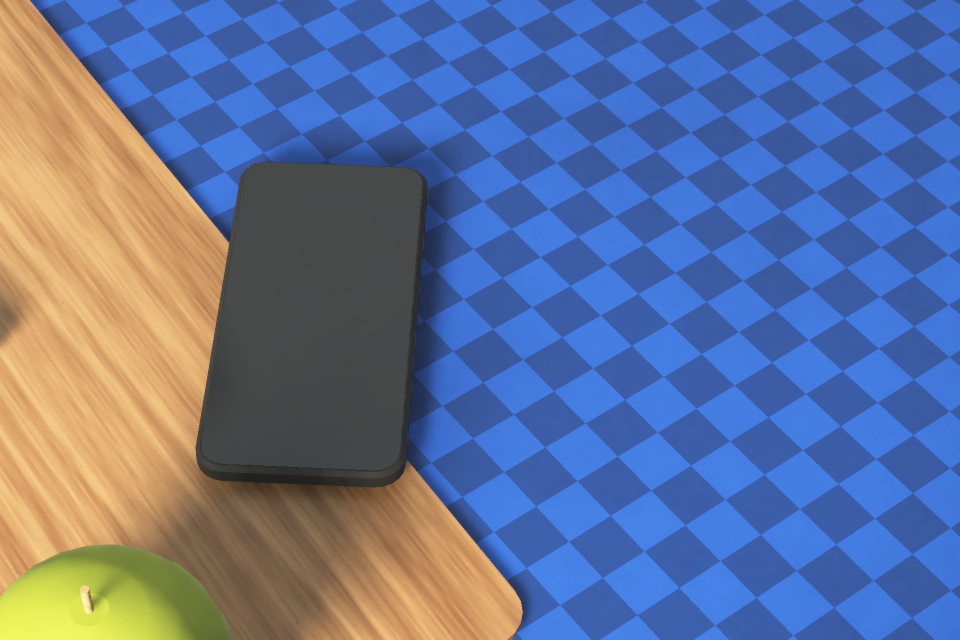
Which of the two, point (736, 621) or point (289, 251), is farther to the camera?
point (289, 251)

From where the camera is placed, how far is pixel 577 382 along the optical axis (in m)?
0.72

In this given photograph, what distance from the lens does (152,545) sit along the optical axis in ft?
2.19

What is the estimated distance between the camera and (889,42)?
0.84 meters

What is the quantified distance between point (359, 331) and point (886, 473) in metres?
0.19

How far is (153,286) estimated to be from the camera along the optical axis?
741mm

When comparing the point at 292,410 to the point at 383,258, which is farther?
the point at 383,258

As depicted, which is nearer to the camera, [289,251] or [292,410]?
[292,410]

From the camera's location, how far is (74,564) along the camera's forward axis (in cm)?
58.3

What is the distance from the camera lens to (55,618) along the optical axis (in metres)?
0.57

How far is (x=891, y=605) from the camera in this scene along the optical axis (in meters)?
0.66

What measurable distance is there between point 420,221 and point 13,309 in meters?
0.15

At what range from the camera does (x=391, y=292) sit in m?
0.73

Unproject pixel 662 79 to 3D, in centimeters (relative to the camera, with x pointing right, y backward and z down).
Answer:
(7.3, -82.0, -9.6)

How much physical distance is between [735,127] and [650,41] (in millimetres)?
58

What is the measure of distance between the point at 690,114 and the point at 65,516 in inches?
11.57

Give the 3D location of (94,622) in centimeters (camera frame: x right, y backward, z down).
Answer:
(-10.6, -56.6, 8.3)
